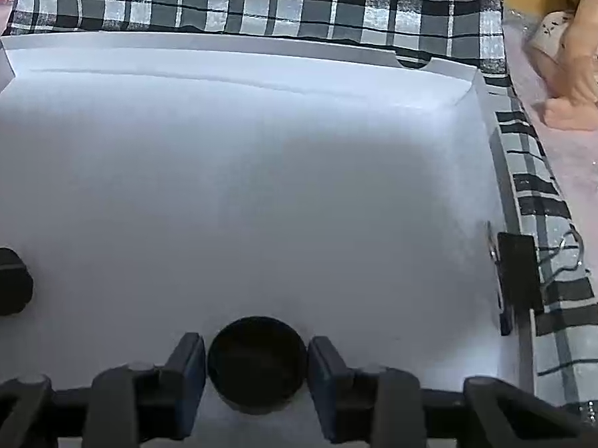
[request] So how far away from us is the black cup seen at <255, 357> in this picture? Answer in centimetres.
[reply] Approximately 15.4cm.
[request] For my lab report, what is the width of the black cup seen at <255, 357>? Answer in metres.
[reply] About 0.032m across.
